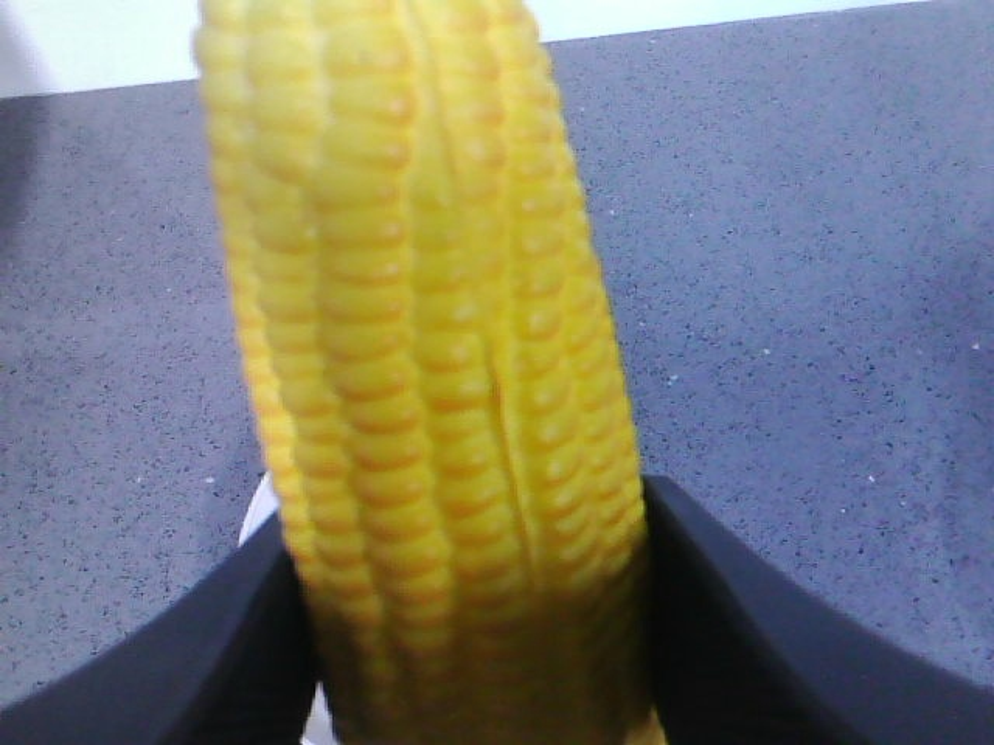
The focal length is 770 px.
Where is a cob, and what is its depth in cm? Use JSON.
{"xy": [426, 329], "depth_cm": 8.1}
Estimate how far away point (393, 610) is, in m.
0.089
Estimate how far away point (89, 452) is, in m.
0.433
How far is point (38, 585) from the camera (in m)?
0.402
